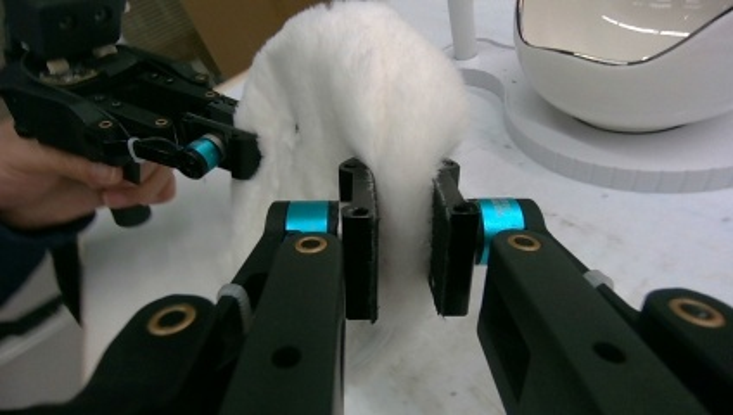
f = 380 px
In the real scene, the fur at (398, 182) and point (673, 303) are separated by 6.4 centimetres, point to point.
In this image, the depth of the fur at (398, 182) is roughly 10.4 centimetres.
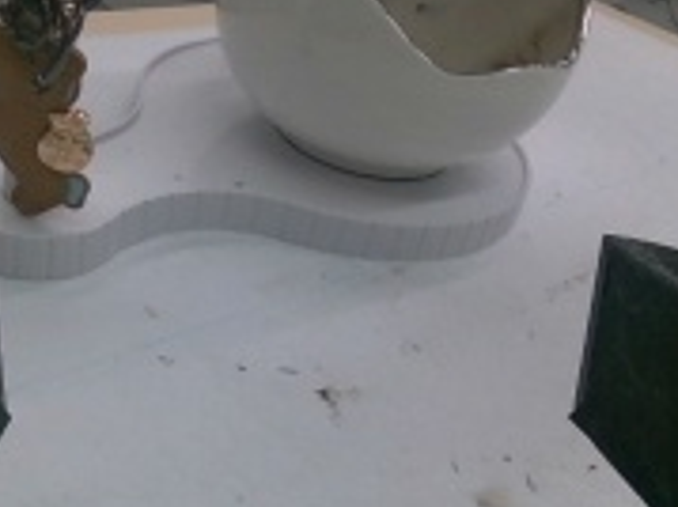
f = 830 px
In the real scene, point (176, 433) and the brown gingerbread-shaped charm at (28, 115) are separated by 10.2 centimetres, point to point.
In this image, the depth of the brown gingerbread-shaped charm at (28, 115) is roughly 23.1 centimetres.
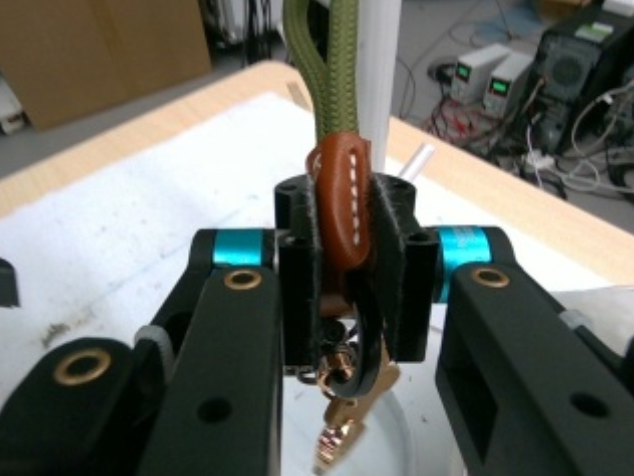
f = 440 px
In the real scene, the white bowl at (388, 444) and the brown leather wrap at (340, 221) are separated by 16.3 centimetres, point to point.
In this image, the depth of the brown leather wrap at (340, 221) is roughly 10.4 centimetres.
